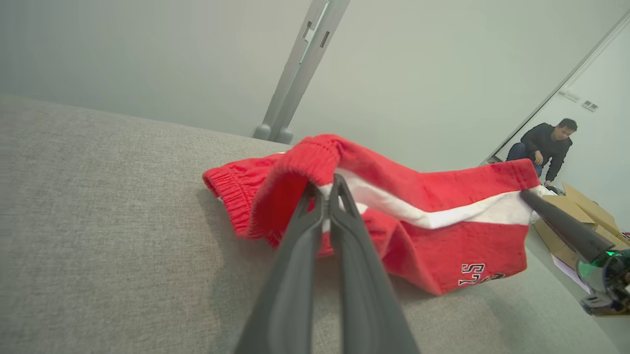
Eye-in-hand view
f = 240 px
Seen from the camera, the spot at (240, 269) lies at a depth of 6.5 inches.
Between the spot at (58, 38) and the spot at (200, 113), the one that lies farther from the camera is the spot at (200, 113).
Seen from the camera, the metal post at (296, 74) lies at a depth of 22.5 inches.
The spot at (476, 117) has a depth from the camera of 37.1 inches.
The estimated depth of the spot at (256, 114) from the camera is 23.6 inches.
